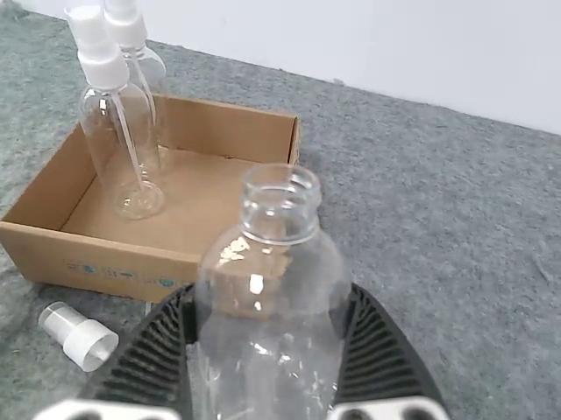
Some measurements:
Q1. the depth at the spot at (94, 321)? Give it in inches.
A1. 8.8

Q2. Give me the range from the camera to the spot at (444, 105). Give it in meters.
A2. 0.470

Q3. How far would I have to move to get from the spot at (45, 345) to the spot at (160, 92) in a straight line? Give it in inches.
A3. 7.0

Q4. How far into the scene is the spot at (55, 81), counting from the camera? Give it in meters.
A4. 0.400

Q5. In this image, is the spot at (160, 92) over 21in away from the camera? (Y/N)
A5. N.

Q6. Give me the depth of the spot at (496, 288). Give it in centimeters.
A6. 29.6

